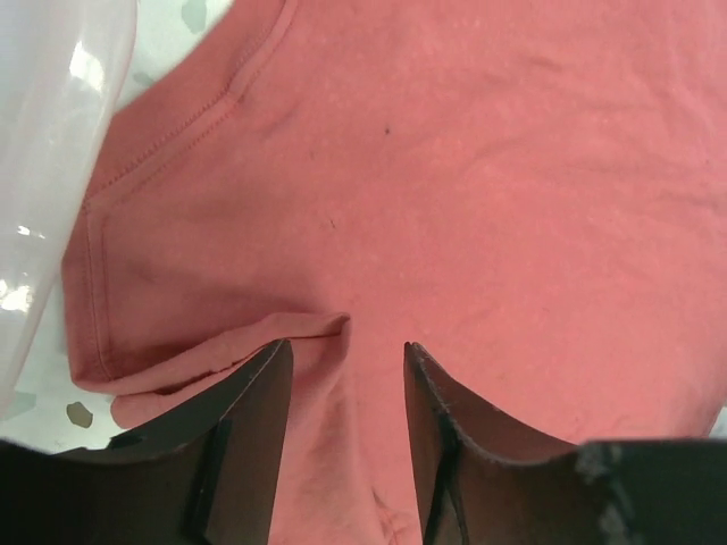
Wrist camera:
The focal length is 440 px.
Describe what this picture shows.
A dark two-fingered gripper is over a reddish cloth with a folded corner, spread on a pale speckled surface next to a translucent whitish object.
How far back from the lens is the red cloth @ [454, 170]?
25.7 cm
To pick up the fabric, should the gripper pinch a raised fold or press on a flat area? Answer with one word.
Fold
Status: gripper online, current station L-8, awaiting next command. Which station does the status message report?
Station L-8
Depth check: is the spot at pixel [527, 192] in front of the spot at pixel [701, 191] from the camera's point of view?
yes
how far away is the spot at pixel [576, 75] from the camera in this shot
28.4 cm
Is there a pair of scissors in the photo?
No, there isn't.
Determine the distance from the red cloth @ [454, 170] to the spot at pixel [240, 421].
20.6 cm
